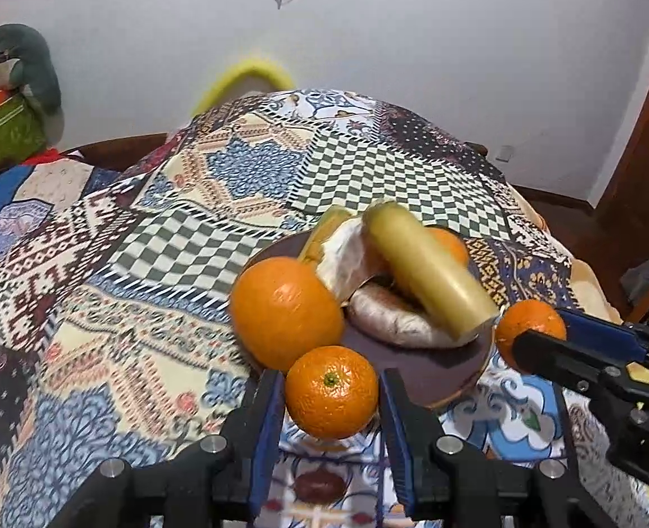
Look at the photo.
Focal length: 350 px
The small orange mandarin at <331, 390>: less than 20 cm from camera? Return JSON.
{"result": true}
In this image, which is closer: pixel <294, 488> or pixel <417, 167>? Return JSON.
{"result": "pixel <294, 488>"}
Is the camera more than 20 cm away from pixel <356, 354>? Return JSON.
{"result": false}
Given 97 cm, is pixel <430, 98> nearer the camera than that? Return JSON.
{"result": false}
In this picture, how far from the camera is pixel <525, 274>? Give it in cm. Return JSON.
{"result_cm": 31.3}
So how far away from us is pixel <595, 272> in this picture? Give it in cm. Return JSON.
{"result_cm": 137.5}
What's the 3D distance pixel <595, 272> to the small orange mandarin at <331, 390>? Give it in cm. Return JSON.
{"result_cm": 187.9}
